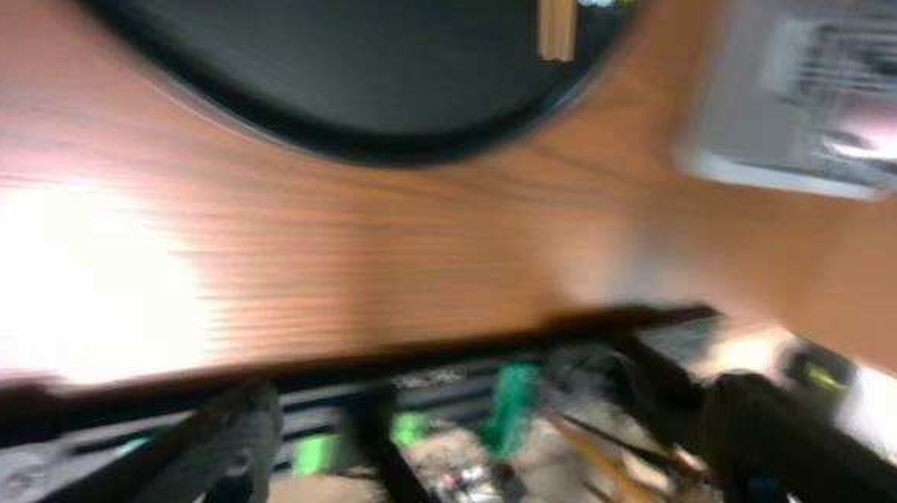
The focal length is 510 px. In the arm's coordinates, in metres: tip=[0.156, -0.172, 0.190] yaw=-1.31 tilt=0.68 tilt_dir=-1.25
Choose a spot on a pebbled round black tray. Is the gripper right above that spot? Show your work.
Pebbled round black tray: pixel (357, 45)
Going straight down, the gripper lands at: (228, 160)
Offset right in the picture ≈ 0.068 m
Offset up in the picture ≈ 0.048 m
Picture right, in the arm's axes = (cos(yaw), sin(yaw)) = (cos(-1.31), sin(-1.31)) = (0.258, -0.966)
Picture up, in the arm's axes = (-sin(yaw), cos(yaw)) = (0.966, 0.258)
Move = offset right × picture right + offset up × picture up = 0.068 × (0.258, -0.966) + 0.048 × (0.966, 0.258) = (0.064, -0.053) m
Goal = tip + move = (0.156, -0.172) + (0.064, -0.053) = (0.220, -0.225) m
Distance to move = √(0.064² + (-0.053)²) = 0.083 m
Lined up (within 0.02 m)? 0.083 ≥ 0.02, so no
